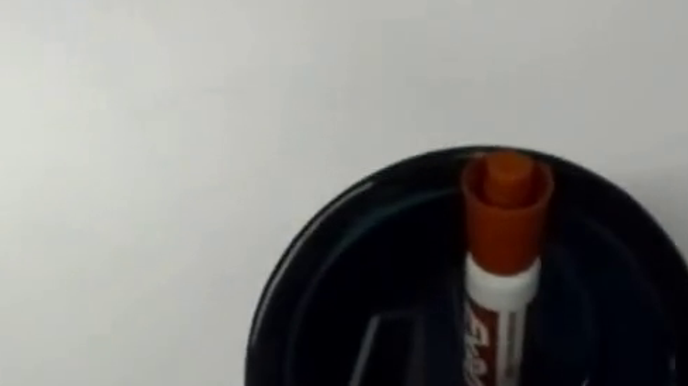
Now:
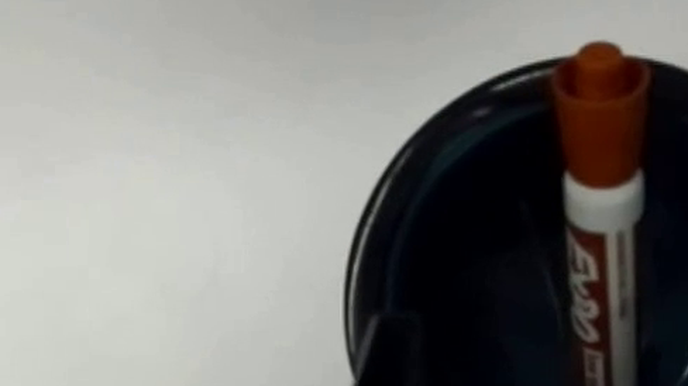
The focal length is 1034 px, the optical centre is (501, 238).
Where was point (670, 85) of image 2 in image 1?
[575, 183]
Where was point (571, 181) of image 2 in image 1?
[472, 264]
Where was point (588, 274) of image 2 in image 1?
[480, 339]
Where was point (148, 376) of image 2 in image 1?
[58, 354]
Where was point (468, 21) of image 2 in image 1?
[406, 45]
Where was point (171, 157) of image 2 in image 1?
[99, 143]
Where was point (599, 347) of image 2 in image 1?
out of view
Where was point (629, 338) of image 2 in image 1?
out of view
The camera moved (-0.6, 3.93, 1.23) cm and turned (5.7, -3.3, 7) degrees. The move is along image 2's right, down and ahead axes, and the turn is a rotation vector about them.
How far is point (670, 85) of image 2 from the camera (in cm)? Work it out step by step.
In image 1: (575, 183)
Lens distortion: small
With the camera's turn undone = (575, 183) rotated by (-5.7, 3.3, -7) degrees = (634, 273)
Parallax in y = 273 - 85 = 188 px
Pixels from centre = 273 - 238 = 35 px
Depth = (focal length * move down - pixels from centre * move ahead) / parallax = (1034 * 3.93 - 35 * 1.23) / 188 = (4063.62 - 43.05) / 188 = 4020.57 / 188 = 21.4 cm
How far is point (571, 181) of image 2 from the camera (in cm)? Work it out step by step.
In image 1: (472, 264)
Lens distortion: small
With the camera's turn undone = (472, 264) rotated by (-5.7, 3.3, -7) degrees = (541, 367)
Parallax in y = 367 - 181 = 186 px
Pixels from centre = 367 - 238 = 129 px
Depth = (focal length * move down - pixels from centre * move ahead) / parallax = (1034 * 3.93 - 129 * 1.23) / 186 = (4063.62 - 158.67) / 186 = 3904.95 / 186 = 21.0 cm
